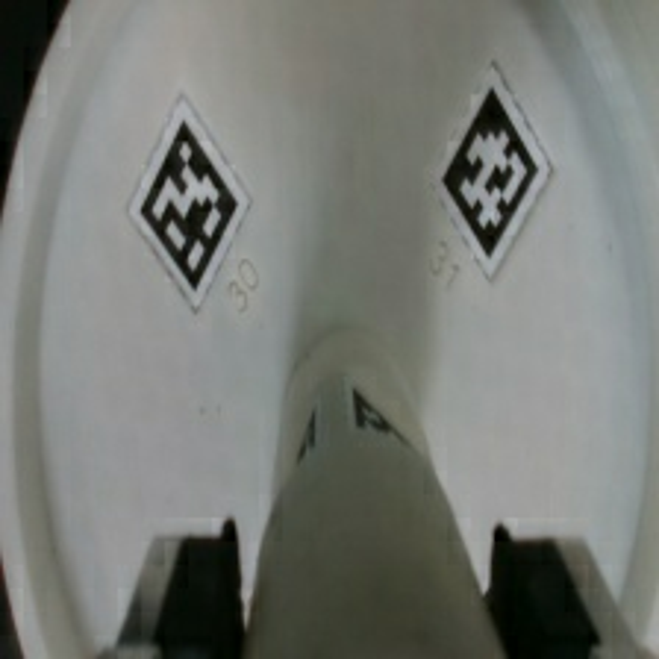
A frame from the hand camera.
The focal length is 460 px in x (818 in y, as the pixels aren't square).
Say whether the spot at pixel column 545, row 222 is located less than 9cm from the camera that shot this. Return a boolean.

False

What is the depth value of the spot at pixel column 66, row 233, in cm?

13.6cm from the camera.

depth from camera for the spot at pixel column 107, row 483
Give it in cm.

14.5cm or so.

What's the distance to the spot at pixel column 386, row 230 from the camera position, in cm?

Its depth is about 13.7cm.

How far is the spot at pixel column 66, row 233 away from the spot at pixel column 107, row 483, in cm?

Approximately 4.4cm.

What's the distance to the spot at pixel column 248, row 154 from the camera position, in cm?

I'd say 13.4cm.

